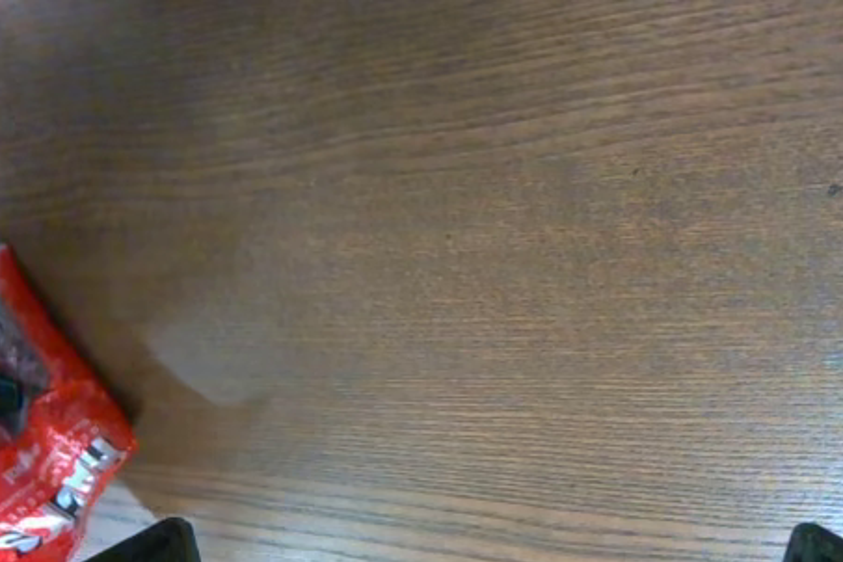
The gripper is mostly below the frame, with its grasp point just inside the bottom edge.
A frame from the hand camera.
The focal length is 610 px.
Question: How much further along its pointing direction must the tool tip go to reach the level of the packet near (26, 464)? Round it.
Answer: About 16 cm

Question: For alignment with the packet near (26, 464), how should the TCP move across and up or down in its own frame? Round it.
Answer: Left: 22 cm, down: 10 cm

